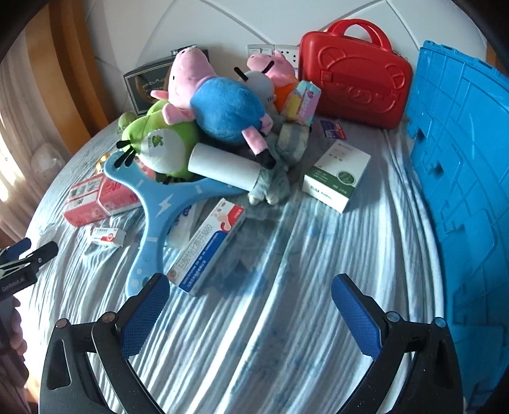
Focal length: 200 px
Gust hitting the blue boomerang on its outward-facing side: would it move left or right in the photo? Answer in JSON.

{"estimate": "right"}

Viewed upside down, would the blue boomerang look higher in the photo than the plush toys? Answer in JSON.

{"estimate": "yes"}

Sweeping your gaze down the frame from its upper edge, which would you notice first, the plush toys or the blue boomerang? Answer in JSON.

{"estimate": "the plush toys"}

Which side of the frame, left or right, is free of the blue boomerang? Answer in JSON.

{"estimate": "right"}

